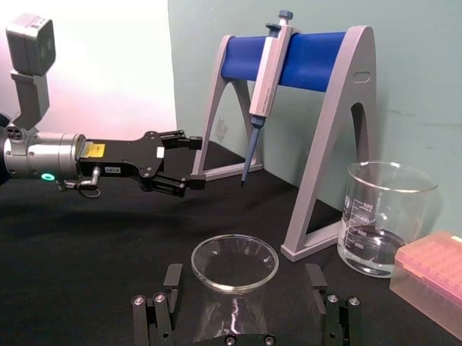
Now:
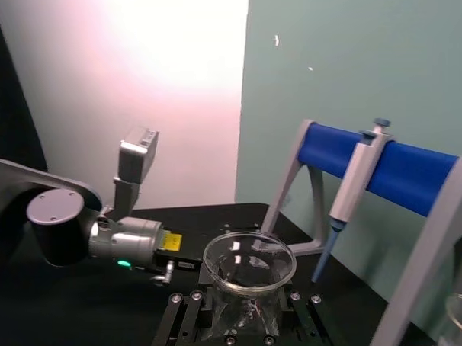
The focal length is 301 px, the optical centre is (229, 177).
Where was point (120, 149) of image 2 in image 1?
[7, 33]
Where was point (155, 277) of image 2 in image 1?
[82, 183]
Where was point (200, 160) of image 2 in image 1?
[136, 107]
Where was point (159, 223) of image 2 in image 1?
[79, 134]
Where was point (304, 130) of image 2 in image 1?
[224, 46]
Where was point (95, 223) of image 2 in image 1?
[7, 138]
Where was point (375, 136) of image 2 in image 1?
[280, 28]
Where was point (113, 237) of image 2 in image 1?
[30, 149]
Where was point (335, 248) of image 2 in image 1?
[266, 160]
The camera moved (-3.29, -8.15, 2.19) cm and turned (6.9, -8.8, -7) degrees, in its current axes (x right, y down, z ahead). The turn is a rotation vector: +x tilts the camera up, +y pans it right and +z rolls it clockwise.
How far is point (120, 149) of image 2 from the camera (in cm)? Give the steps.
In image 1: (7, 33)
Lens distortion: small
Without the rotation = (7, 33) rotated by (-6.9, 8.8, 7) degrees = (94, 66)
Shift in y = 66 - 149 = -83 px
Pixels from centre = 66 - 177 = -111 px
Depth = (focal length * move down - pixels from centre * move ahead) / shift = (301 * (-8.15) - (-111) * 2.19) / (-83) = (-2453.15 - (-243.09)) / (-83) = -2210.06 / (-83) = 26.6 cm
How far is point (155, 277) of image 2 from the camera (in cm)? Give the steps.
In image 1: (82, 183)
Lens distortion: small
Without the rotation = (82, 183) rotated by (-6.9, 8.8, 7) degrees = (133, 204)
Shift in y = 204 - 277 = -73 px
Pixels from centre = 204 - 177 = 27 px
Depth = (focal length * move down - pixels from centre * move ahead) / shift = (301 * (-8.15) - 27 * 2.19) / (-73) = (-2453.15 - 59.13) / (-73) = -2512.28 / (-73) = 34.4 cm
